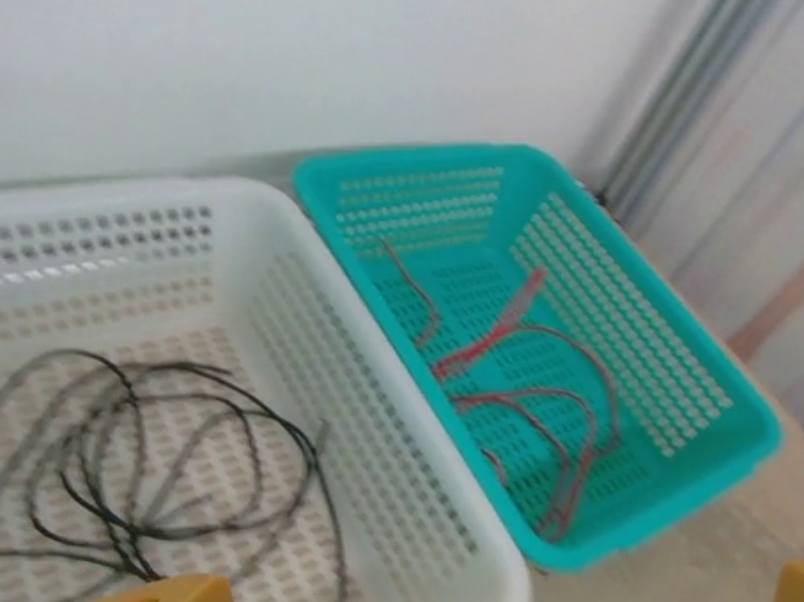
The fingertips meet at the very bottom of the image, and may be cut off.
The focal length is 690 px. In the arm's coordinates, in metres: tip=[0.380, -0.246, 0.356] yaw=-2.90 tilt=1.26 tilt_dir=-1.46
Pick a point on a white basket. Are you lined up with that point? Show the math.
White basket: pixel (142, 270)
Where the gripper would land if lowered vertically: below the image
Gap right in the image: about -0.145 m
Gap up in the image: about 0.314 m
Image right, in the arm's axes = (cos(yaw), sin(yaw)) = (cos(-2.90), sin(-2.90)) = (-0.971, -0.239)
Image up, in the arm's axes = (-sin(yaw), cos(yaw)) = (0.239, -0.971)
Move = gap right * image right + gap up * image up = -0.145 * (-0.971, -0.239) + 0.314 * (0.239, -0.971) = (0.216, -0.270) m
New position = tip + move = (0.380, -0.246) + (0.216, -0.270) = (0.596, -0.516) m
Length of the move = sqrt(0.216^2 + (-0.270)^2) = 0.346 m
Lined up (within 0.02 m)? 0.346 >= 0.02, so no
